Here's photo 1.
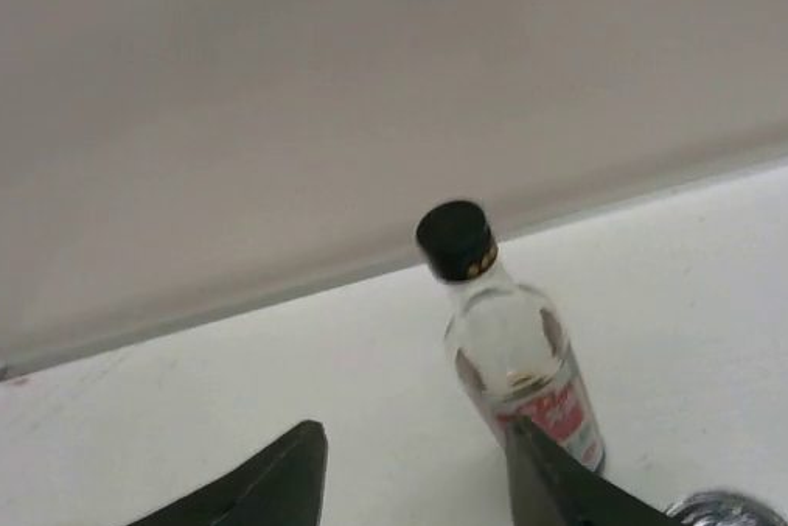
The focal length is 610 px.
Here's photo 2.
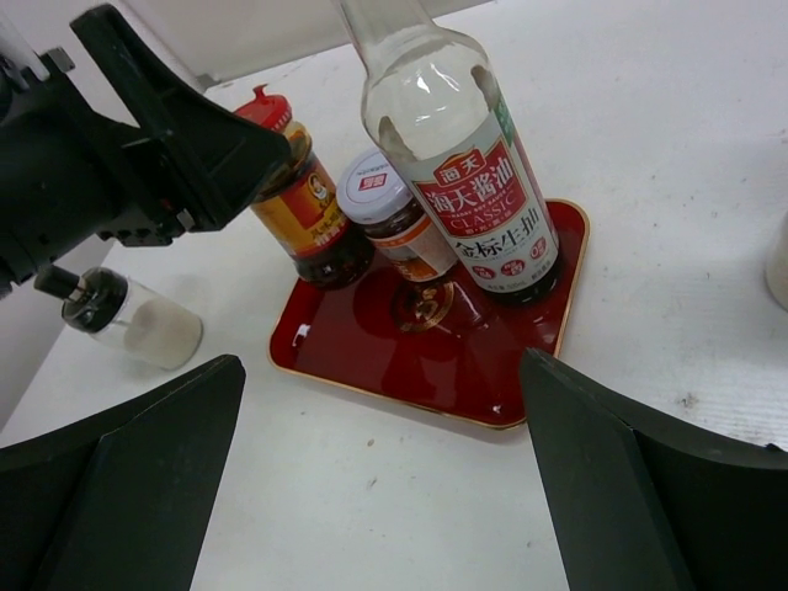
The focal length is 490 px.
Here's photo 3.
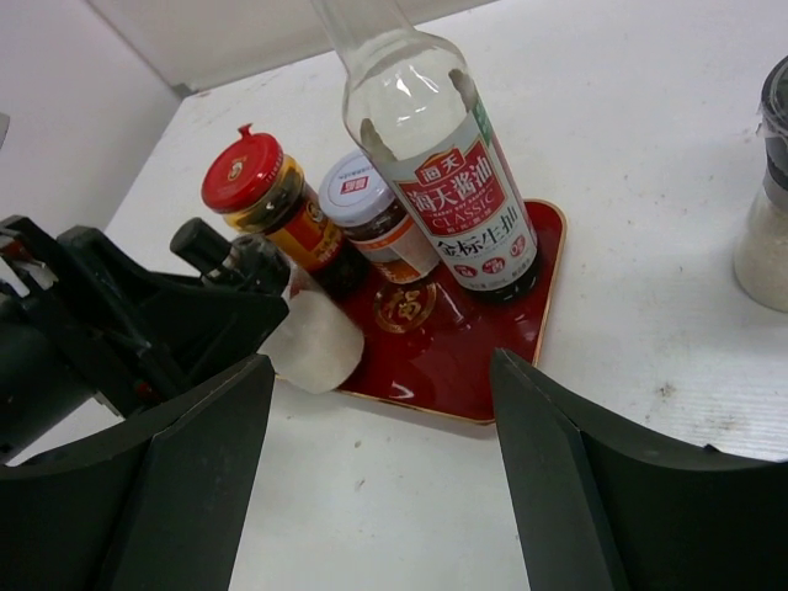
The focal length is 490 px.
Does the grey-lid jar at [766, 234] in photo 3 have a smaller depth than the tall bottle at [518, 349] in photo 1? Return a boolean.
true
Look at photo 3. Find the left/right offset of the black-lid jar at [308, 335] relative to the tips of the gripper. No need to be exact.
left: 2in
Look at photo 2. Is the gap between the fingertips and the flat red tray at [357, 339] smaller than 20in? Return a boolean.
true
